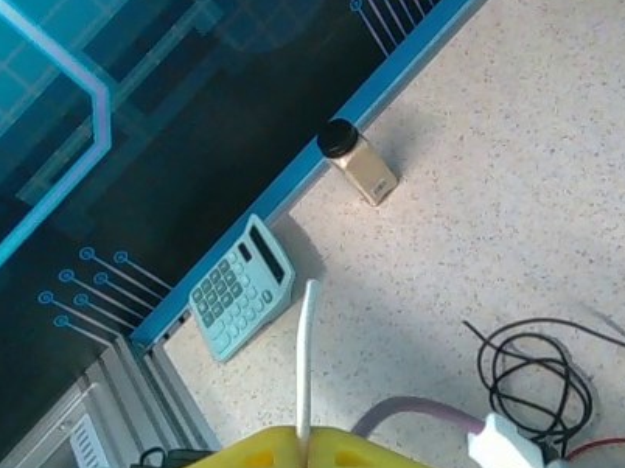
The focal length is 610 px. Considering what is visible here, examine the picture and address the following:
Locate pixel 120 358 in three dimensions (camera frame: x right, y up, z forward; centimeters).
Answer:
(-25.0, -16.2, 78.5)

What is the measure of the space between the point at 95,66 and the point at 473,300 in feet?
1.45

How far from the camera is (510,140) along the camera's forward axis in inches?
25.36

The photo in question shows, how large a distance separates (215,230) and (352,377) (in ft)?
1.00

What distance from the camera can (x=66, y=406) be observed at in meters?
0.79

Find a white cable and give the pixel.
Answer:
[305, 336]

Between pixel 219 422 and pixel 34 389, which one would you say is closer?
pixel 219 422

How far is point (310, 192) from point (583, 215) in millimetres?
321

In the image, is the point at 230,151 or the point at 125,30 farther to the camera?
the point at 230,151

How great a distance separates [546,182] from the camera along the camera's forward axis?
599 millimetres

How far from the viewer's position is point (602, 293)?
0.52m

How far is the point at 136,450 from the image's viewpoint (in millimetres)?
694

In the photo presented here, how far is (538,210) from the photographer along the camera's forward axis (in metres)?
0.59

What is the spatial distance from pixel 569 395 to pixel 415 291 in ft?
0.57

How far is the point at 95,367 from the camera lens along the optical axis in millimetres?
801

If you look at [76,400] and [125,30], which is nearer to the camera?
[125,30]

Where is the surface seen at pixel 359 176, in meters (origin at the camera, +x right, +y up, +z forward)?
(0.050, 0.061, 0.652)

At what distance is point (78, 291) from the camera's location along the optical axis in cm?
73.9
